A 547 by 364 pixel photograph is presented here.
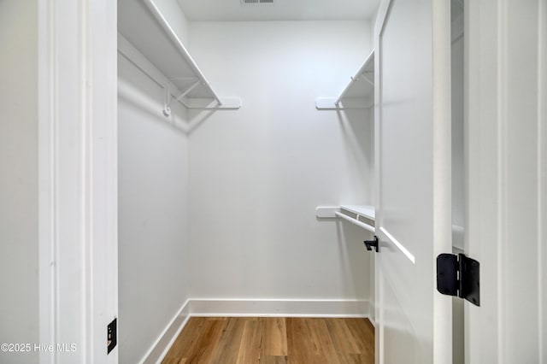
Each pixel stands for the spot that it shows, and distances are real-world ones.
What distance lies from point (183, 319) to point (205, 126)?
1.59m

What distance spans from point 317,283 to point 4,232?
77.9 inches

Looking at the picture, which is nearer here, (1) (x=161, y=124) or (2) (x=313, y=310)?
(1) (x=161, y=124)

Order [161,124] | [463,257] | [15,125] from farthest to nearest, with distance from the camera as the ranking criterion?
[161,124] > [463,257] > [15,125]

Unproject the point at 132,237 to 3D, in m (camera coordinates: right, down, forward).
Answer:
(-0.74, 0.29, 1.25)

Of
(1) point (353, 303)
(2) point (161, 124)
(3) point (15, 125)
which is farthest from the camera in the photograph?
(1) point (353, 303)

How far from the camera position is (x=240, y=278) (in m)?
2.04

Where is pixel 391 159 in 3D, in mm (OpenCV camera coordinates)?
(436, -84, 883)

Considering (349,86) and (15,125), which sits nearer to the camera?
(15,125)

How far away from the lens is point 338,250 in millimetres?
2031

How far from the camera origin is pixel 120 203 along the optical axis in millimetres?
1148

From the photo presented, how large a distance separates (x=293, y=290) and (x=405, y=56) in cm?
186

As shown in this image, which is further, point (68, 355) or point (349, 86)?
point (349, 86)

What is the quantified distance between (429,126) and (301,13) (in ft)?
6.11

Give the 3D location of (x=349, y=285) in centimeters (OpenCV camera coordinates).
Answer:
(64, 88, 203)

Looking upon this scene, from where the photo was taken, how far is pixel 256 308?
6.61 ft

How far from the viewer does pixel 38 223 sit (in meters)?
0.43

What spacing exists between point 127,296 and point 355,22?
2545 millimetres

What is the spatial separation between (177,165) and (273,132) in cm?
82

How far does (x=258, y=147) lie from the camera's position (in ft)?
6.72

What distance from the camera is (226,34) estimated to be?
203cm

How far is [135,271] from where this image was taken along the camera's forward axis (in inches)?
50.4

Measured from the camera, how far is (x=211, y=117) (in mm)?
2041
